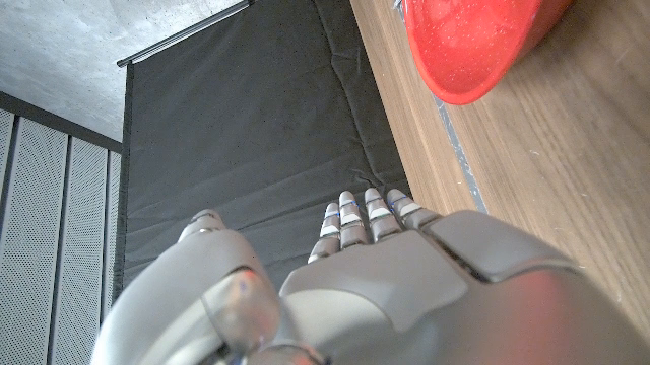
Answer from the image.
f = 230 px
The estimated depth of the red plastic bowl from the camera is 19.7 cm.
